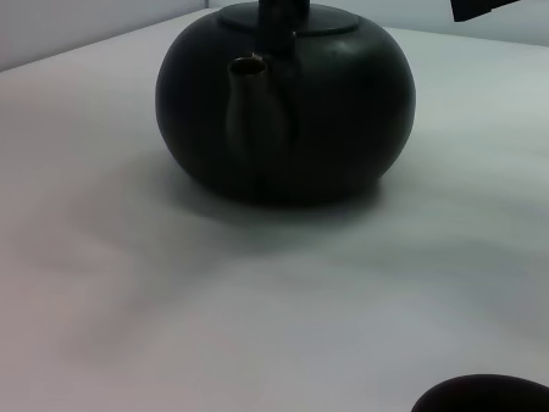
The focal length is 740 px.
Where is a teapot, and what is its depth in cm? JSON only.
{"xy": [287, 94], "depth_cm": 32.3}
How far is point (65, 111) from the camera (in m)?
0.484
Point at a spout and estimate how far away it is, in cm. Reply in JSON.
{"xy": [258, 118], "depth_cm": 29.2}
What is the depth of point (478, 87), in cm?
58.5
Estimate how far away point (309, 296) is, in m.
0.295
